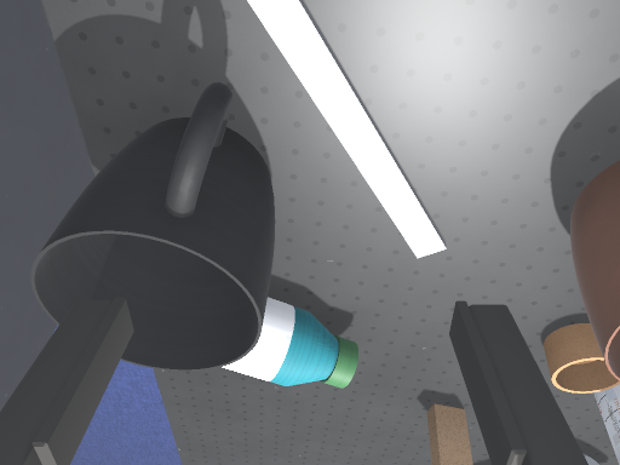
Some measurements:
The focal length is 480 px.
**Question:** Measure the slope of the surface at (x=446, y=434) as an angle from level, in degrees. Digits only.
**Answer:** 90

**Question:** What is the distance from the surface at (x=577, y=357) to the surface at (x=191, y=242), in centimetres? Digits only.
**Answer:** 24

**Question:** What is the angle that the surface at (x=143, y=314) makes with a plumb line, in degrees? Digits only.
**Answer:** 2

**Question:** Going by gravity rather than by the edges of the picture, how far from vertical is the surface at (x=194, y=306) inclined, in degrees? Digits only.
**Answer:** 3

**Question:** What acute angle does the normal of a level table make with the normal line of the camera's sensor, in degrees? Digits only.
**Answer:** 45

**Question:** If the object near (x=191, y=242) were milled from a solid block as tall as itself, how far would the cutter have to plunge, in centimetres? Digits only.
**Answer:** 8

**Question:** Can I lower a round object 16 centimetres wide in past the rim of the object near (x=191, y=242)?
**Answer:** no

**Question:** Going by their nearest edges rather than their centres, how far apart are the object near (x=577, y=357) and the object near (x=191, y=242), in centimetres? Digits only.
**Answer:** 19

